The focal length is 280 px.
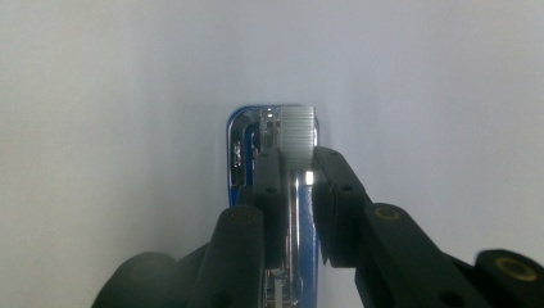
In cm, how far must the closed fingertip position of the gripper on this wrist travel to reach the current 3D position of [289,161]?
0.6

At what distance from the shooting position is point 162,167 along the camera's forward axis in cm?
17.8

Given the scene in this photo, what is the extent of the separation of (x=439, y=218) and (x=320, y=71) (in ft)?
0.400

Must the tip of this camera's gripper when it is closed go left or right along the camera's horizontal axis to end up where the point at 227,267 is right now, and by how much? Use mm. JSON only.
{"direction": "left", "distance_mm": 17}

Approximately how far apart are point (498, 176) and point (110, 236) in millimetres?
252

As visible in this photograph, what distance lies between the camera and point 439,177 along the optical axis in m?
0.178

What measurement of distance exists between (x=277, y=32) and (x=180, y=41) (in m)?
0.063

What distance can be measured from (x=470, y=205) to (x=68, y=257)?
260 mm

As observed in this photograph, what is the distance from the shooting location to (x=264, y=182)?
8.4 centimetres

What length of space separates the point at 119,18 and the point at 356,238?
0.633 ft

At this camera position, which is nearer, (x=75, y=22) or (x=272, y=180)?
(x=272, y=180)

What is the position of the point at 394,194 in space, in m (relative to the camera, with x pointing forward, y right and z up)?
(0.178, 0.079, -0.026)

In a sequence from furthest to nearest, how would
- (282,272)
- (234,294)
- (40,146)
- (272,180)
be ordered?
(40,146) > (282,272) > (272,180) > (234,294)

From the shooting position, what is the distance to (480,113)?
0.586 ft

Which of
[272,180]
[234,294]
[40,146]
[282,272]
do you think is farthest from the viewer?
[40,146]

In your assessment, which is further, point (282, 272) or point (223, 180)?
point (223, 180)

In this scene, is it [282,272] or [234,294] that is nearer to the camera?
[234,294]

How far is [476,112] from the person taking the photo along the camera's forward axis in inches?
7.03

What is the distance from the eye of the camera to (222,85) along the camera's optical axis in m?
0.179

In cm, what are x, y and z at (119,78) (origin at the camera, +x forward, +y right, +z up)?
(17.8, -9.7, 4.8)

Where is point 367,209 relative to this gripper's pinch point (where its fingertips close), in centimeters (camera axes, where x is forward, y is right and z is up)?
(-3.9, 1.7, -0.8)

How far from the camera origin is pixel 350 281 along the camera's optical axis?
17.8cm

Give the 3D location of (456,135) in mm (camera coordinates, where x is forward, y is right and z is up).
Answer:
(178, 119, 12)

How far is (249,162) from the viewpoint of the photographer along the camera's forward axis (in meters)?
0.160

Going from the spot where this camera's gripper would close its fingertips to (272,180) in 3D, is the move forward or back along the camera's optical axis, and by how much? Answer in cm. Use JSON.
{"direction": "back", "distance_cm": 2.8}

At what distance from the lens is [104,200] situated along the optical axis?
0.178m

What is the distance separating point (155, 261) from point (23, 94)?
0.616 ft
